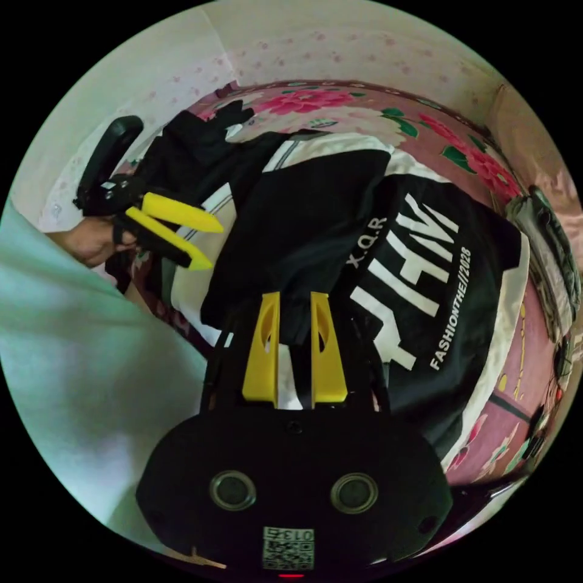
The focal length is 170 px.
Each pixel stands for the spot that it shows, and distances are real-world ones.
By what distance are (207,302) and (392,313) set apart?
23.3cm

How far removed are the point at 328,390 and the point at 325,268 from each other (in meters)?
0.173

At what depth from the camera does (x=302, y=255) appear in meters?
0.213

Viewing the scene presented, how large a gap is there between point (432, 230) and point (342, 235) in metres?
0.155

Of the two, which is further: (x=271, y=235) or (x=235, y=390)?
(x=271, y=235)

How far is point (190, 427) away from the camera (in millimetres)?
41

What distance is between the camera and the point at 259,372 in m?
0.067

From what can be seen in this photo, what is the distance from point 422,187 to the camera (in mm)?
222

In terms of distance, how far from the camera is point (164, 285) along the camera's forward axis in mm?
239

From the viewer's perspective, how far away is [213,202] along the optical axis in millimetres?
273

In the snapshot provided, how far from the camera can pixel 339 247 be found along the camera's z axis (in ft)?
0.718

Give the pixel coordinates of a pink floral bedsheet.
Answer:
[473,164]

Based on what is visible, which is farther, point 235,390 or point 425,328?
point 425,328

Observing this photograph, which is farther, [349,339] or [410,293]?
[410,293]

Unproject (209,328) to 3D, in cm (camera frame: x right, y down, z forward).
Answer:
(-10.5, 4.4, 20.2)

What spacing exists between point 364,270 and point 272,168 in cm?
24.2

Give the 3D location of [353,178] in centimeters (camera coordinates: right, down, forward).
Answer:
(10.2, -19.0, 23.3)

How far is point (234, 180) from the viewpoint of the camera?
0.280 m

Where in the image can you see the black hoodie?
[316,207]
